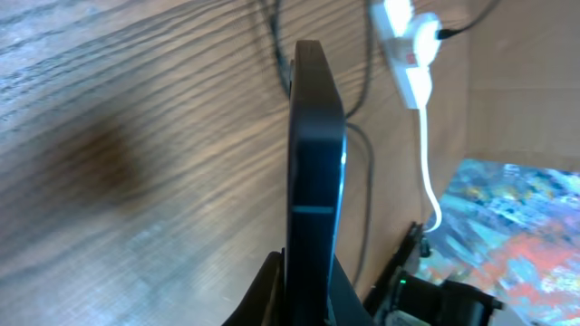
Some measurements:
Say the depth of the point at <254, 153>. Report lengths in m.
0.261 meters.
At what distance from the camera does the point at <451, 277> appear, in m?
1.182 meters.
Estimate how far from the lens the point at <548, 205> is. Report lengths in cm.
83.5 centimeters.
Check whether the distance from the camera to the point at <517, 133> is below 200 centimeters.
Yes.
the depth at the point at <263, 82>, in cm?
25.7 centimeters.
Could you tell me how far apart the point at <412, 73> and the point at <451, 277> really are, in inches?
41.9 inches.
